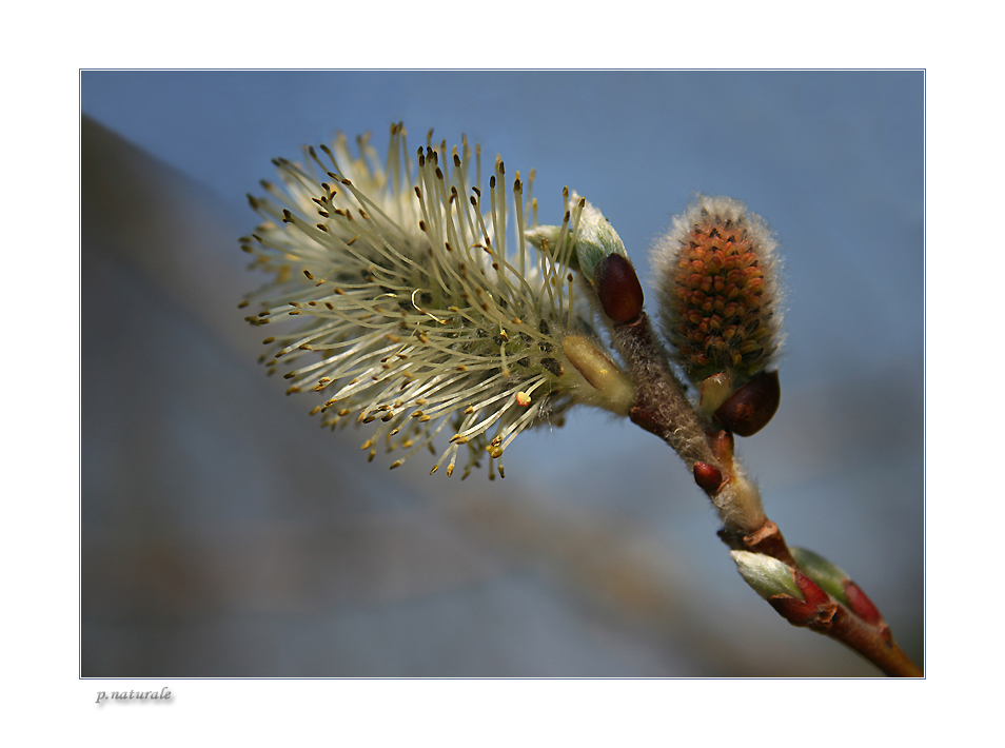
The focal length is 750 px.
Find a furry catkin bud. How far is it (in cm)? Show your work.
Location: (718, 291)
Edges: (710, 198), (735, 386)
Size in pixels = sqrt((735 - 710)**2 + (386 - 198)**2) = 190 px
True size ~ 1.3 cm
Depth = focal length * true size / size in pixels = 750 * 1.3 / 190 = 5.1 cm
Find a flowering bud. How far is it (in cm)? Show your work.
Location: (430, 301)
Edges: (250, 200), (632, 399)
Size in pixels = sqrt((632 - 250)**2 + (399 - 200)**2) = 431 px
True size ~ 3.4 cm
Depth = focal length * true size / size in pixels = 750 * 3.4 / 431 = 5.9 cm
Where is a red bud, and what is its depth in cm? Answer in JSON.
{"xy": [618, 289], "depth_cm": 5.5}
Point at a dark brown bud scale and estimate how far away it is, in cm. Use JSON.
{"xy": [751, 405], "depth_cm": 5.5}
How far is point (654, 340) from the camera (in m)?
0.057
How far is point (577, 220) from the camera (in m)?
0.055
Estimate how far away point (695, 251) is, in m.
0.053
